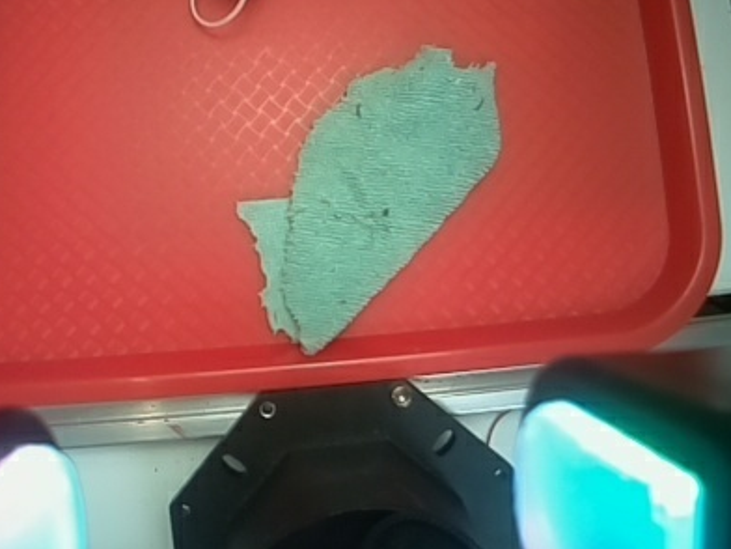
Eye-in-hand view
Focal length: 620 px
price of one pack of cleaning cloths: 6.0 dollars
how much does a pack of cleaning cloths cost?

a pack of cleaning cloths costs 6.0 dollars.

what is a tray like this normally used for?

carrying food or other items

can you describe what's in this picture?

a torn, folded piece of blue-green material lies on a red tray, with black gripper parts along the bottom edge.

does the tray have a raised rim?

yes, it does

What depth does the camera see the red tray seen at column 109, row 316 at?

Maybe 27.7cm.

